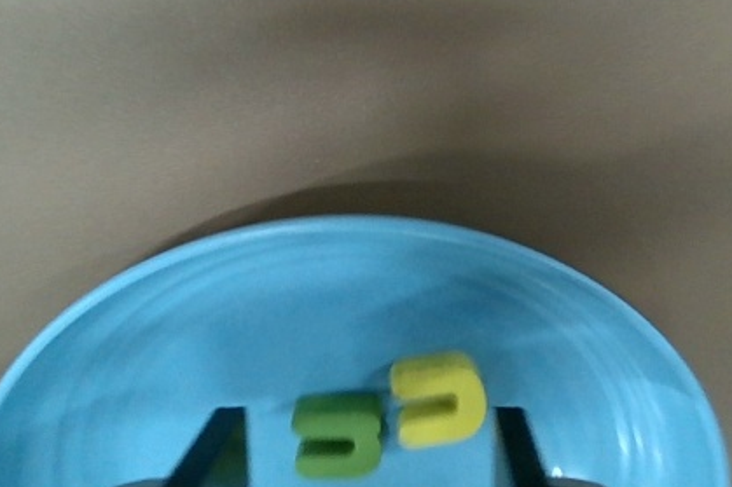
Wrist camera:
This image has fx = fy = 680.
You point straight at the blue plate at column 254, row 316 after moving twenty-nine millimetres to the left and twenty-eight millimetres up.
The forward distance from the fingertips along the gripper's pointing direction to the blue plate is eight millimetres.
